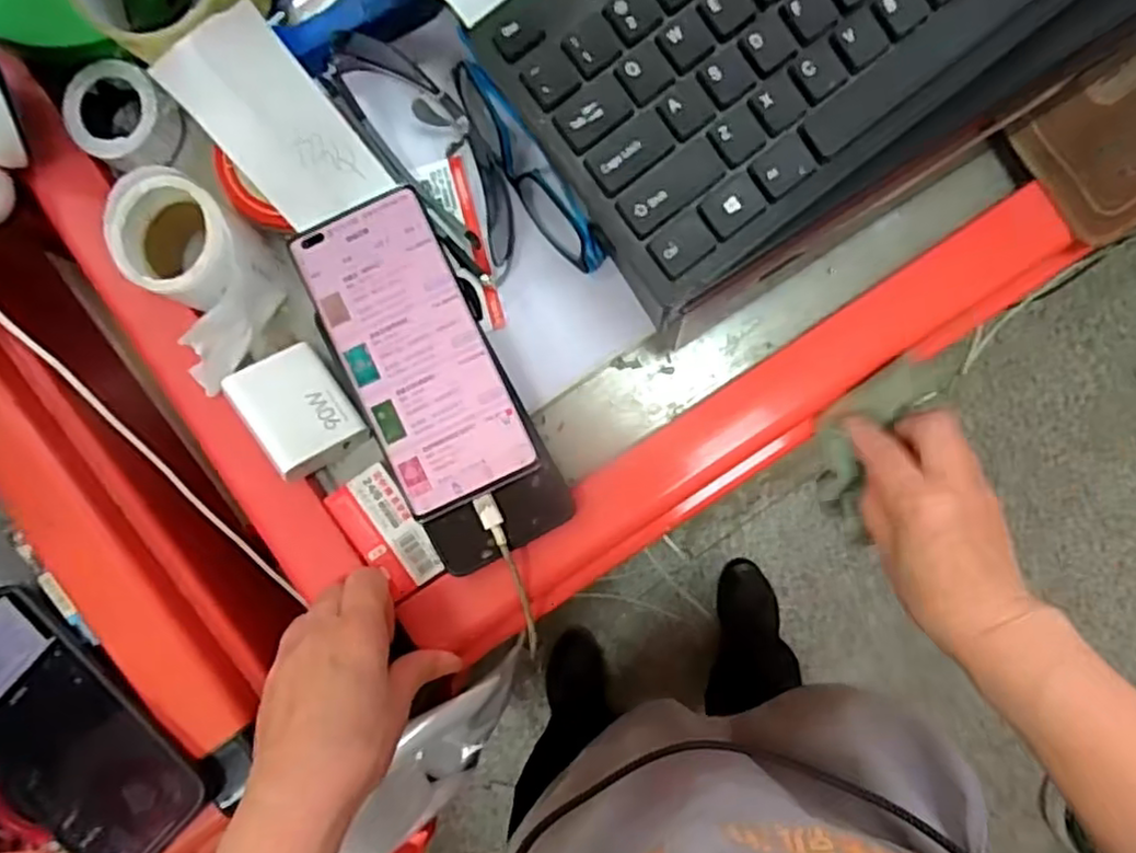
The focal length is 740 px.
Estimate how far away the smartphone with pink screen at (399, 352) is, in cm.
37.1
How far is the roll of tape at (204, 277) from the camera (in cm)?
38.1
